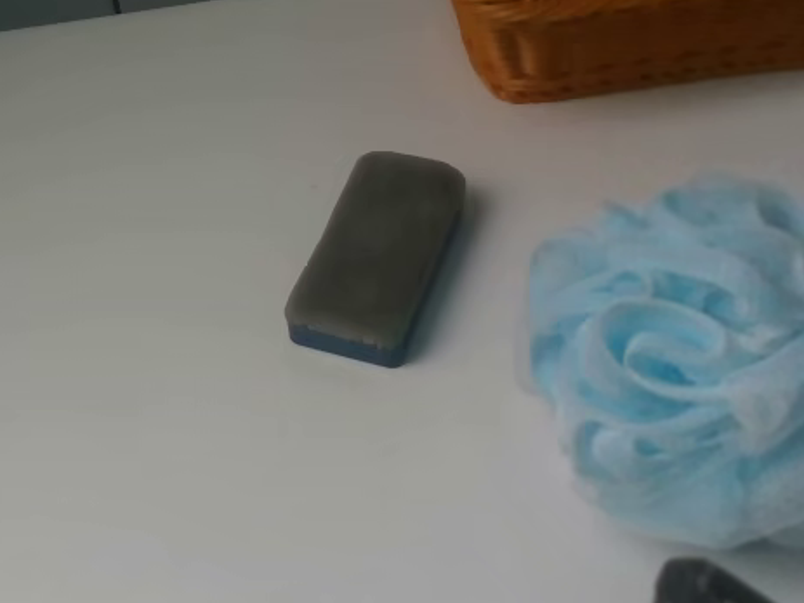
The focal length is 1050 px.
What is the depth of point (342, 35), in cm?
63.5
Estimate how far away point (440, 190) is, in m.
0.504
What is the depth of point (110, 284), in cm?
52.5
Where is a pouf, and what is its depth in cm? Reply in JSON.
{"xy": [671, 369], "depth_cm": 34.8}
